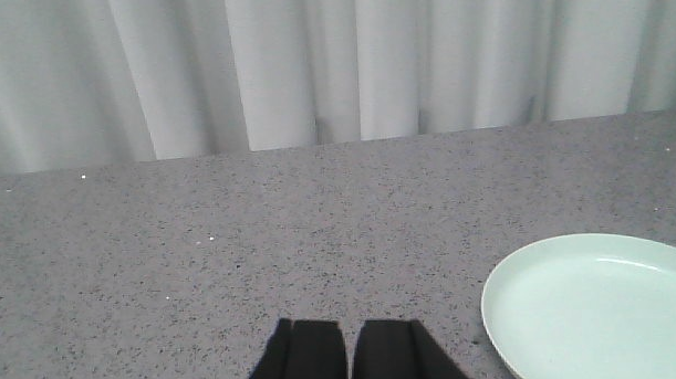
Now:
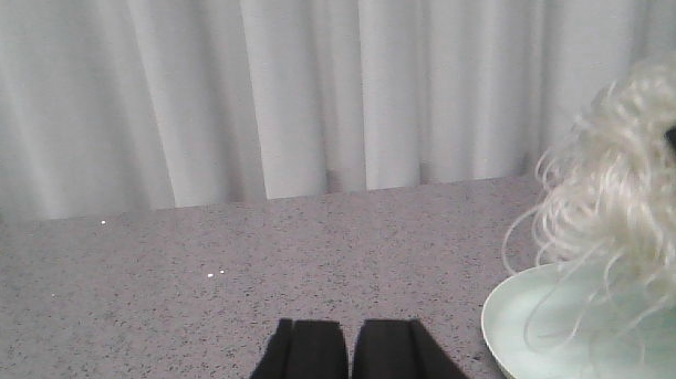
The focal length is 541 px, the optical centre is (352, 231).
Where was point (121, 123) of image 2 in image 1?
[95, 68]
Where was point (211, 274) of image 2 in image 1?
[200, 241]
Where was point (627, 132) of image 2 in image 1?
moved
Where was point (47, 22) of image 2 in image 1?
out of view
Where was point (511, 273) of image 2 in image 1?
[512, 243]
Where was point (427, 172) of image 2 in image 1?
[426, 119]
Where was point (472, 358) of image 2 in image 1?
[471, 342]
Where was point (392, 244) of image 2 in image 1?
[388, 207]
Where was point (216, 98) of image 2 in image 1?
[197, 42]
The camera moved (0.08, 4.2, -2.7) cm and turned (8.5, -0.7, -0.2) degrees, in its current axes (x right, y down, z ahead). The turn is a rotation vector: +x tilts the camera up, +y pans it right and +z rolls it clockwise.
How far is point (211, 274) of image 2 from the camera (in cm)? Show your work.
Match in image 1: (200, 241)
Lens distortion: small
Corrected for the turn = (200, 241) rotated by (-8.5, 0.7, 0.2) degrees = (205, 321)
Disparity in y = 321 - 274 = 47 px
Pixels from centre = 321 - 231 = 90 px
Depth = (focal length · move down - pixels from centre · move ahead) / disparity = (541 · 4.2 - 90 · (-2.7)) / 47 = (2272.2 - (-243)) / 47 = 2515.2 / 47 = 53.5 cm
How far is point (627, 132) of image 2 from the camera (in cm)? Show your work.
Match in image 1: it moved, so can't triangulate
Estimated depth ≈ 29.0 cm
